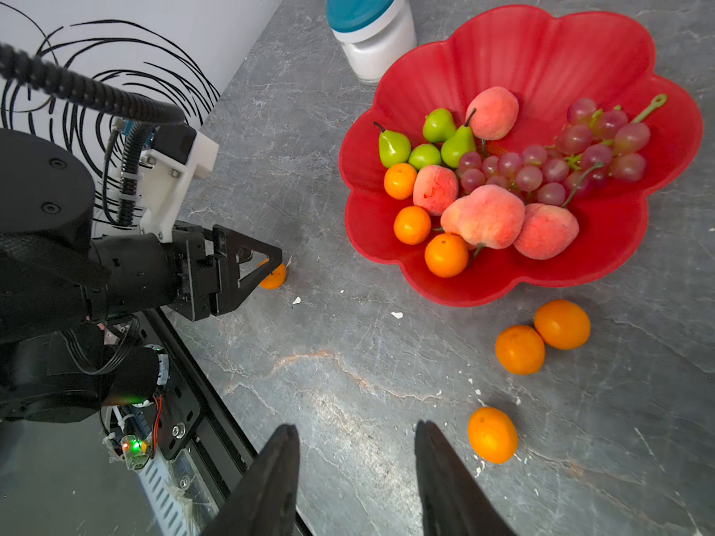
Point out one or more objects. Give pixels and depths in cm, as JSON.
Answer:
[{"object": "red scalloped fruit bowl", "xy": [539, 50], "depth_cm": 26.1}]

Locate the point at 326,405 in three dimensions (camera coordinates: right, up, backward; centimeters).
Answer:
(-3.0, -12.2, -28.7)

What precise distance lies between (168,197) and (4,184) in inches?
3.82

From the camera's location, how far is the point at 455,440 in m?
0.236

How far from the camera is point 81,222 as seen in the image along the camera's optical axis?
144 millimetres

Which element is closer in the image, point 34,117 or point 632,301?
point 632,301

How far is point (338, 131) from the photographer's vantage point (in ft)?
1.246

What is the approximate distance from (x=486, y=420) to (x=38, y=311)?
28.5 cm

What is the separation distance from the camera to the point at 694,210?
215 millimetres

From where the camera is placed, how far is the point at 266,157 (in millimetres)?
423

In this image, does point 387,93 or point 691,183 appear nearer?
point 691,183

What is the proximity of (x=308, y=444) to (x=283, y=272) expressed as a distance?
0.539 feet

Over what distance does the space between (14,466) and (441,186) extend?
2.401ft

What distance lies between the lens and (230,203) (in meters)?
0.427

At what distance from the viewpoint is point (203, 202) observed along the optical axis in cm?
45.3

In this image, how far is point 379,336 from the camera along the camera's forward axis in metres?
0.284

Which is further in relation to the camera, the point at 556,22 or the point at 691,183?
the point at 556,22

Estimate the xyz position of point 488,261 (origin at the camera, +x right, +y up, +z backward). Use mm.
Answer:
(106, 5, -245)
